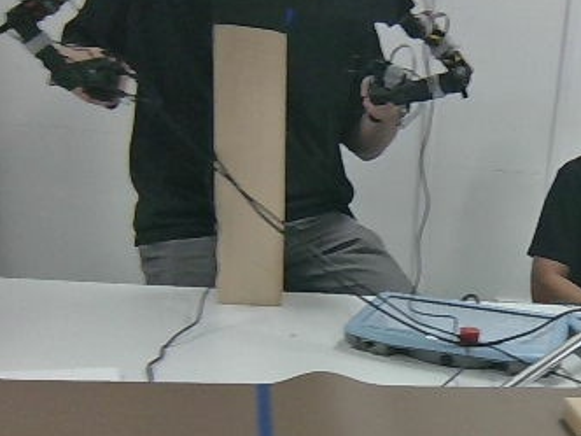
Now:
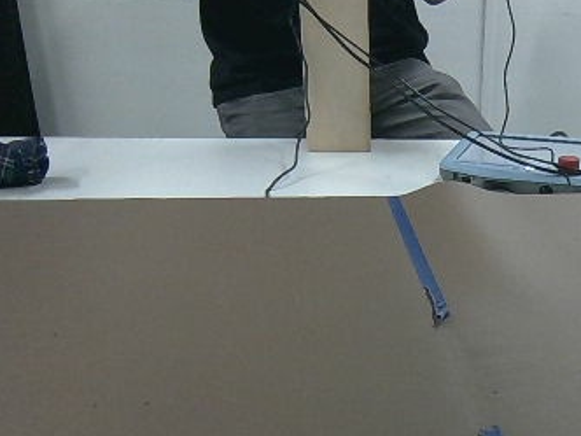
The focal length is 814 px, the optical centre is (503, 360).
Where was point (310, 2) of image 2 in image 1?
[226, 167]
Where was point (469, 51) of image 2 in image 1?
[405, 197]
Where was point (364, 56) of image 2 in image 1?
[276, 221]
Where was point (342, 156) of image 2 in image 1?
[250, 310]
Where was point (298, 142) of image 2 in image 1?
[206, 294]
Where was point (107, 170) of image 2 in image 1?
[1, 317]
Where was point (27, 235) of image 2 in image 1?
out of view
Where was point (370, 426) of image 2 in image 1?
out of view
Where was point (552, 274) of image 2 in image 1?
out of view
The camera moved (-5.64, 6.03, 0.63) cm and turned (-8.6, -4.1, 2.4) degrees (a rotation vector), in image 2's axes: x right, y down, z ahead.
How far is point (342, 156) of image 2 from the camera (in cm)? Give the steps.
In image 1: (250, 310)
Lens distortion: small
Without the rotation = (250, 310) rotated by (8.6, 4.1, -2.4) degrees = (304, 197)
Parallax in y = 197 - 156 = 41 px
Pixels from centre = 197 - 360 = -163 px
Depth = (focal length * move down - pixels from centre * move ahead) / parallax = (814 * 6.03 - (-163) * 0.63) / 41 = (4908.42 - (-102.69)) / 41 = 5011.11 / 41 = 122.2 cm
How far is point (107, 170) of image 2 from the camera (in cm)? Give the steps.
In image 1: (1, 317)
Lens distortion: small
Without the rotation = (1, 317) rotated by (8.6, 4.1, -2.4) degrees = (67, 216)
Parallax in y = 216 - 170 = 46 px
Pixels from centre = 216 - 360 = -144 px
Depth = (focal length * move down - pixels from centre * move ahead) / parallax = (814 * 6.03 - (-144) * 0.63) / 46 = (4908.42 - (-90.72)) / 46 = 4999.14 / 46 = 108.7 cm
